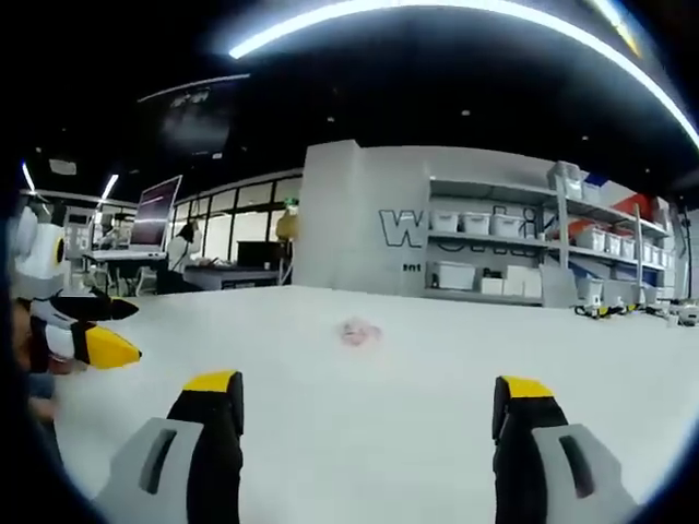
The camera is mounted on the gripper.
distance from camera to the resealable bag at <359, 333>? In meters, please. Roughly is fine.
I'd say 0.43 meters.
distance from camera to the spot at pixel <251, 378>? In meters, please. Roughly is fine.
I'd say 0.22 meters.
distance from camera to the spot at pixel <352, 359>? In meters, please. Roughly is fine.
I'd say 0.32 meters.
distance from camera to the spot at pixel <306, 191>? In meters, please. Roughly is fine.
I'd say 2.90 meters.
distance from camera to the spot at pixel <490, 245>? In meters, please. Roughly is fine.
I'd say 2.53 meters.
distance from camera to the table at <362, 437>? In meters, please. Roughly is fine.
I'd say 0.15 meters.
